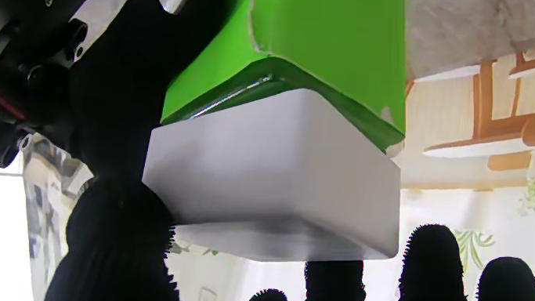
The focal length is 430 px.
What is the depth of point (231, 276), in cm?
98.5
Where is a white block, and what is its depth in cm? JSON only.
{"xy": [277, 185], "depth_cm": 9.3}
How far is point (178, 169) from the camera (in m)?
0.11
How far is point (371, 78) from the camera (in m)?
0.13
